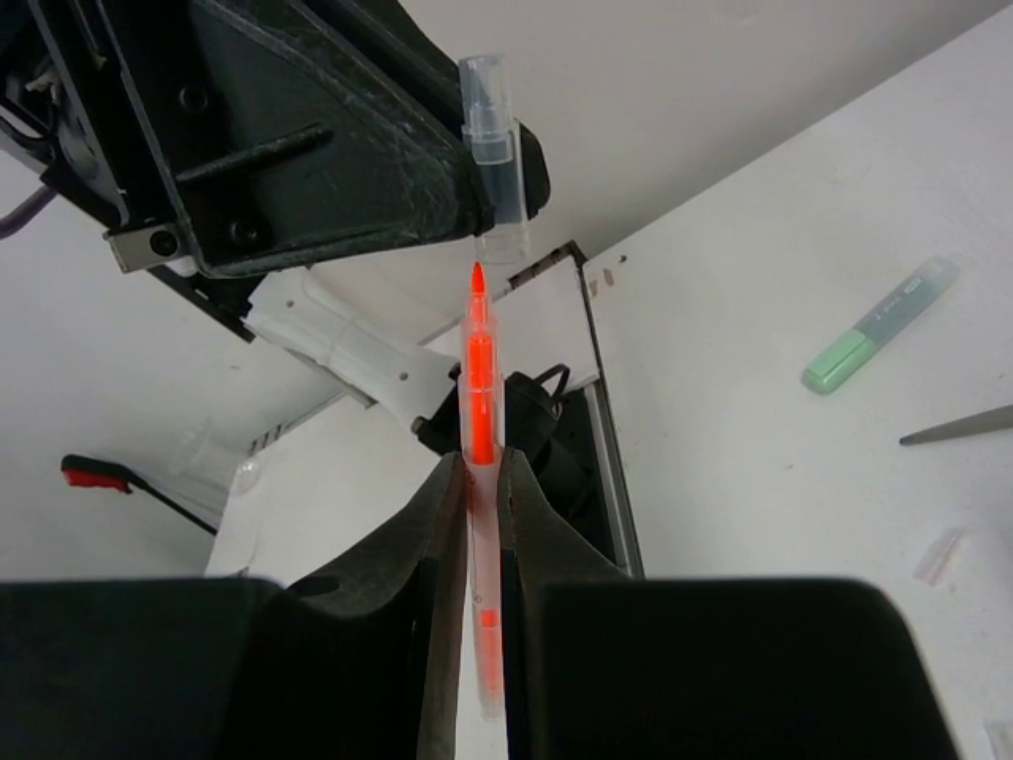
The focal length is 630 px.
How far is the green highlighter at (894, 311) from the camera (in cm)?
40.4
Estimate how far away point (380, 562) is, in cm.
8.2
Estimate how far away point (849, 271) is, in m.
0.46
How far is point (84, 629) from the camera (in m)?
0.03
